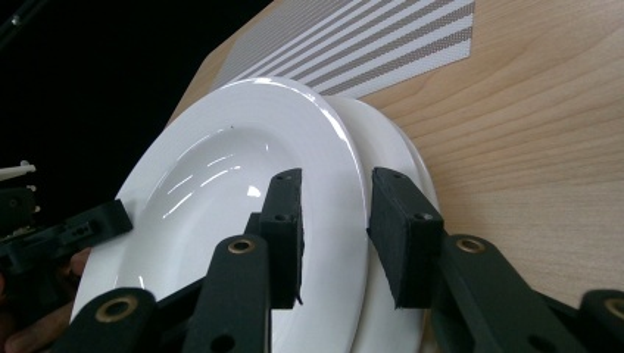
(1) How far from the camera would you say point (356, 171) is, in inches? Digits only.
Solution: 4.1
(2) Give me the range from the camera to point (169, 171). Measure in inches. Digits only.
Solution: 8.8
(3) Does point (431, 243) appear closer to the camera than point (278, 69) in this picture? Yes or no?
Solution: Yes
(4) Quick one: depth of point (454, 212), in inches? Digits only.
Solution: 5.6
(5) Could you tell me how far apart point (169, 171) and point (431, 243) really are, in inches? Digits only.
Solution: 7.8
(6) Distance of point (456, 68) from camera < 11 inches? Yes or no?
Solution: Yes
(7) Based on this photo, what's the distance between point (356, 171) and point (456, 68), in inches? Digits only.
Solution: 4.8
